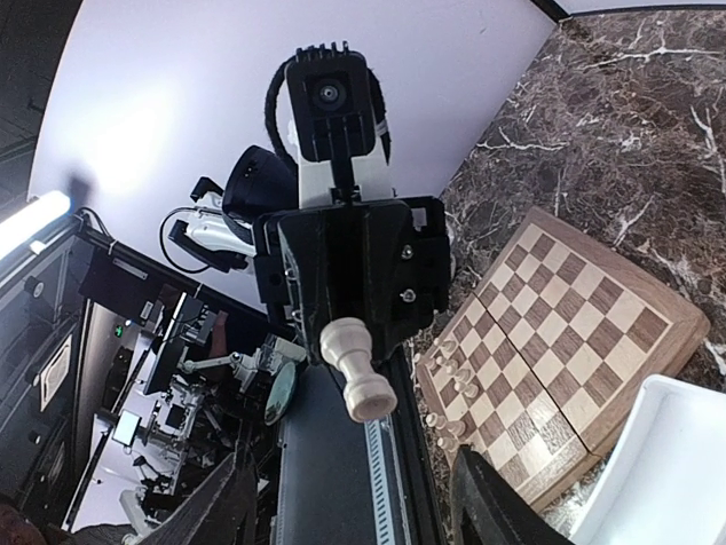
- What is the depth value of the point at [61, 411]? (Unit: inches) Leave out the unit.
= 137.1
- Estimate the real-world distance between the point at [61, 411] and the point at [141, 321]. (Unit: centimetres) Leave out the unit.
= 412.6
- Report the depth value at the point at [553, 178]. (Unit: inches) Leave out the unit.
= 19.5
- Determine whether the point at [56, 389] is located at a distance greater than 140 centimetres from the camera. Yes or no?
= Yes.
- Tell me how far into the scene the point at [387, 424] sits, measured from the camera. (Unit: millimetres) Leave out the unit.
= 583
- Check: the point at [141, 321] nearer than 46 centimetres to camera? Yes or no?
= No.
